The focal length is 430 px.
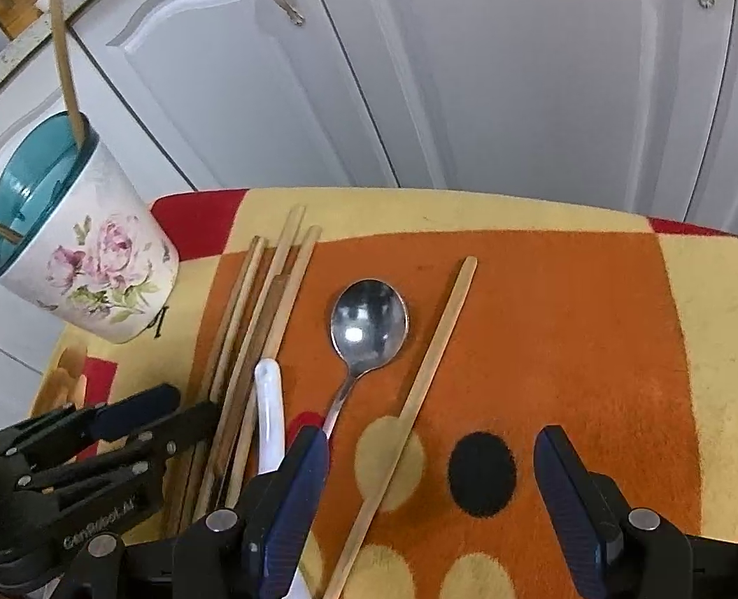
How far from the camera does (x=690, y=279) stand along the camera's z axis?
6.39 inches

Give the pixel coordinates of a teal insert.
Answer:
[36, 180]

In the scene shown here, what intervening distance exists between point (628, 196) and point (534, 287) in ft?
1.49

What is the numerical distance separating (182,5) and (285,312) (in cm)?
50.4

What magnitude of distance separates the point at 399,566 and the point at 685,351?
0.495 feet

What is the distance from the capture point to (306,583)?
0.15 metres

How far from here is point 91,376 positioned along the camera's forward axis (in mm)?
280

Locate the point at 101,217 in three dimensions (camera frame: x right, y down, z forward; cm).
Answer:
(-16.2, -5.1, 22.0)

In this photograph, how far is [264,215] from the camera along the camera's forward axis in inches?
11.41

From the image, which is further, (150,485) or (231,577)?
(150,485)

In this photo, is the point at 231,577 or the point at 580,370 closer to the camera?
the point at 231,577

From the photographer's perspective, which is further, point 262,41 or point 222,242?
point 262,41

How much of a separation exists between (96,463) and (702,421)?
0.24m

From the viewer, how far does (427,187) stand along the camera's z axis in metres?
0.65

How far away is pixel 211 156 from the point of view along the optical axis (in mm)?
735

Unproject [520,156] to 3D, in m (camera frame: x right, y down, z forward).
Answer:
(0.199, -0.197, 0.534)

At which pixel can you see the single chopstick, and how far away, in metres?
(414, 411), 0.179 metres

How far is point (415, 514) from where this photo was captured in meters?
0.16

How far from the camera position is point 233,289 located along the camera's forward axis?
10.06 inches
